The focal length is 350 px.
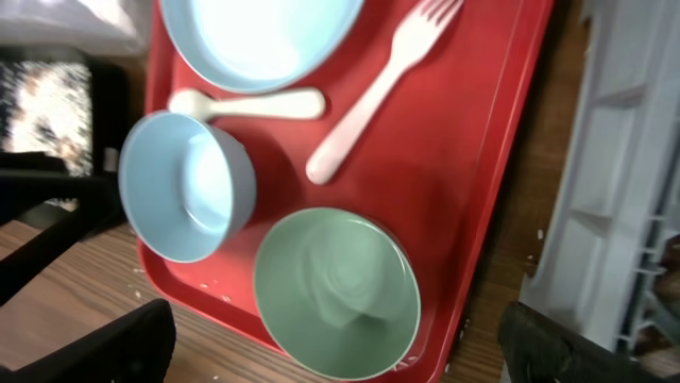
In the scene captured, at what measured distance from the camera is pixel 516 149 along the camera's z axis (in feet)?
0.706

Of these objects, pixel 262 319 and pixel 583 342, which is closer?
pixel 583 342

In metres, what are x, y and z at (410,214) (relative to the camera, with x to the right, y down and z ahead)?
(0.052, 0.017, 0.245)

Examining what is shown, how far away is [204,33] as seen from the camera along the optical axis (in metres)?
0.288

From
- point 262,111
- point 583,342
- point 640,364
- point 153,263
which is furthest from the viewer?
point 153,263

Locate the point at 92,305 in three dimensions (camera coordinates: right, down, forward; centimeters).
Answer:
(-29.5, 14.0, 41.3)

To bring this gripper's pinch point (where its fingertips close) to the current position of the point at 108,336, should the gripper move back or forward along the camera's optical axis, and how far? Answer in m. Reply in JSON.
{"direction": "back", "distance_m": 0.025}

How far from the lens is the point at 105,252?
0.388 metres

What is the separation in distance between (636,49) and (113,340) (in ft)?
0.670

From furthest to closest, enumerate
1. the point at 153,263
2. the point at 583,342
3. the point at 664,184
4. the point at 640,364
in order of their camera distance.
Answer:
1. the point at 153,263
2. the point at 640,364
3. the point at 664,184
4. the point at 583,342

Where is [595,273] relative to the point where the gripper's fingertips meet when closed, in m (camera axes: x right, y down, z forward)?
(0.107, 0.000, 0.047)

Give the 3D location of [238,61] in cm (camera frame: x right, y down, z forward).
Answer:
(-8.0, -10.5, 27.9)

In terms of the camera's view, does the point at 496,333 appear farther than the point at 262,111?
No

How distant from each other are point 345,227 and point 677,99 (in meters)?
0.191

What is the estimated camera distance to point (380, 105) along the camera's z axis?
24.2 centimetres

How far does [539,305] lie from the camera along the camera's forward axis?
185 mm

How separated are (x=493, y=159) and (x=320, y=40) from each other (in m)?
0.146

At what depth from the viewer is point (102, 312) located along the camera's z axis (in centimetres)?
40.8

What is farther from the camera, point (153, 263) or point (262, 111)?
point (153, 263)

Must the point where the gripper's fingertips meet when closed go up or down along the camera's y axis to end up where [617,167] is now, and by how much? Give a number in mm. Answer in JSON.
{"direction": "up", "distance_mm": 44}

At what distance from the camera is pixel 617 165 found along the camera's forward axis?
5.64 inches

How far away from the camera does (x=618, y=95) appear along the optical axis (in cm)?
14.6

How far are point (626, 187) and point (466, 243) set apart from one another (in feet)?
0.382

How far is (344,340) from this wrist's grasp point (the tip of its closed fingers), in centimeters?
16.9

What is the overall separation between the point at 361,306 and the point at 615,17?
226 millimetres

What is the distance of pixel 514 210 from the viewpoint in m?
0.220

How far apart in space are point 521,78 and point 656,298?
142mm
